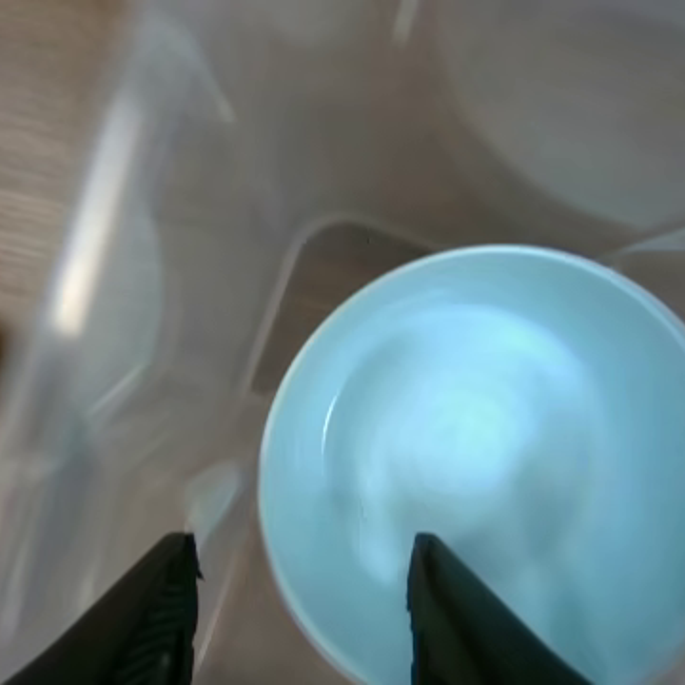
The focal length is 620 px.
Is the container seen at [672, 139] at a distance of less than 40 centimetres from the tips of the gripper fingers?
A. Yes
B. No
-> A
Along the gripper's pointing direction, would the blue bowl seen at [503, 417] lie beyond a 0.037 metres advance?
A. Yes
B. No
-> A
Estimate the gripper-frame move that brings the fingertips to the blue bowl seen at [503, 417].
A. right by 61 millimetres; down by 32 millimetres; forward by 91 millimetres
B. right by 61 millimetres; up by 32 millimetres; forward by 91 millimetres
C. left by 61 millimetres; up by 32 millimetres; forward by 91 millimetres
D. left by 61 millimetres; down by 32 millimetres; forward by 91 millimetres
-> A
